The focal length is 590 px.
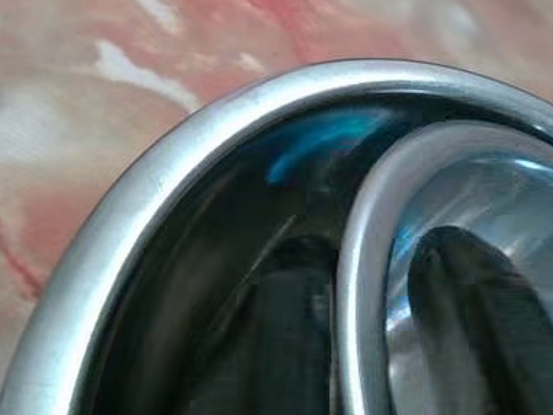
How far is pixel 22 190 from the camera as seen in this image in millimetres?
131

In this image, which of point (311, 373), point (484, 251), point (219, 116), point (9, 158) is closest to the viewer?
point (311, 373)

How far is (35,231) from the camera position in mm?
127

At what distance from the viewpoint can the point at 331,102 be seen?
12.6 cm

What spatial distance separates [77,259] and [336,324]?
0.043 m

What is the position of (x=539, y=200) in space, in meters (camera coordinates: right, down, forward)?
(0.065, -0.002, 0.142)

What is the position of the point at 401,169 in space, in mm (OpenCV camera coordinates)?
(23, -7, 105)

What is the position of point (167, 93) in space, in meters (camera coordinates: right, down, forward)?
(-0.028, -0.030, 0.162)

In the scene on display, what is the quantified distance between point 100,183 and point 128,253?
0.048 metres

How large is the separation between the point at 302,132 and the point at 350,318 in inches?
2.28

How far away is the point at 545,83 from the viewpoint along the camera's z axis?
9.53 inches

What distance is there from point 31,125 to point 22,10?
1.50 inches

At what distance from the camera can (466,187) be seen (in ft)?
0.426

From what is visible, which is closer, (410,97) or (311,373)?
(311,373)

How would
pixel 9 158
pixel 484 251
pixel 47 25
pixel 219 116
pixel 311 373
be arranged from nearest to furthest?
pixel 311 373 → pixel 484 251 → pixel 219 116 → pixel 9 158 → pixel 47 25

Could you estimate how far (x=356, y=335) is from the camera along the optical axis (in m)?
0.075

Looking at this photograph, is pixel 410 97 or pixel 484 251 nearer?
pixel 484 251

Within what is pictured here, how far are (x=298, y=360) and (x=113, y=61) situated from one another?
0.121m

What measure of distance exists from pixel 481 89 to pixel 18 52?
4.44 inches

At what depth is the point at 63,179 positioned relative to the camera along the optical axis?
136 millimetres

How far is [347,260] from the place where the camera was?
8.5 centimetres

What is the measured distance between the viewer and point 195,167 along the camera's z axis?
0.348ft

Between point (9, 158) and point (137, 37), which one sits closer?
point (9, 158)
